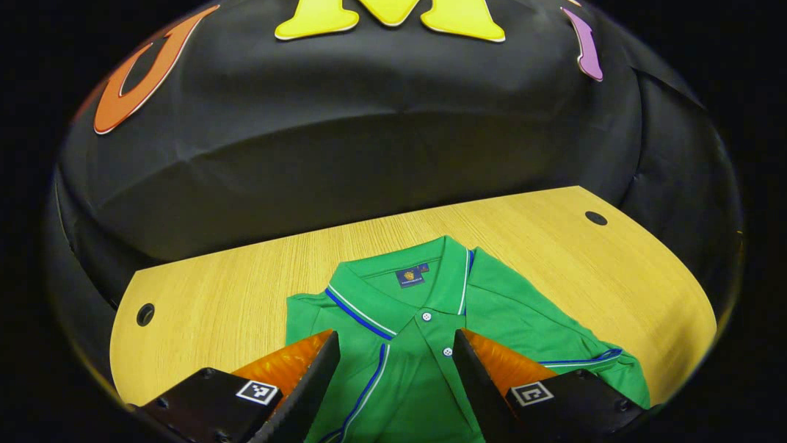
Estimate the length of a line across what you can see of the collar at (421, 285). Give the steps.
Real size ~ 14.4 cm
Edge pixels: (340, 307), (468, 274)
Size in the image = sqrt((468 - 340)**2 + (307 - 274)**2) = 132 px
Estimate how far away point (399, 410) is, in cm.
14.2
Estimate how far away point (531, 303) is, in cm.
21.0
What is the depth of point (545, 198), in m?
0.379
